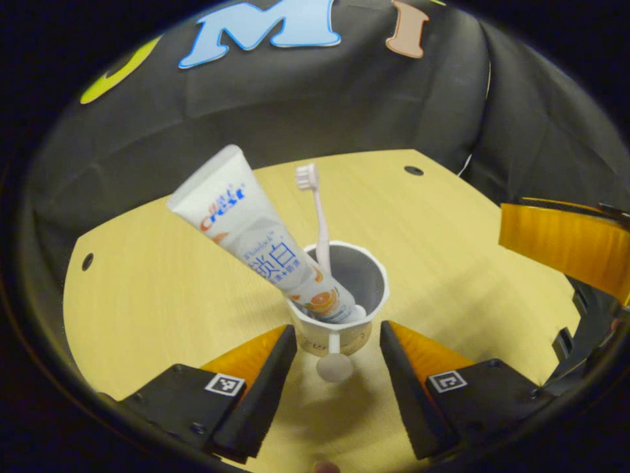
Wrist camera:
Who's closer to the camera, the wooden table at (171, 295) or pixel (377, 220)?
the wooden table at (171, 295)

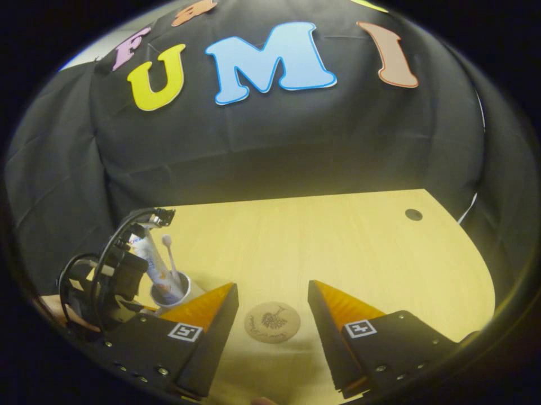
Who's closer to the camera, the coaster at (273, 321) or the tabletop at (338, 248)?
the coaster

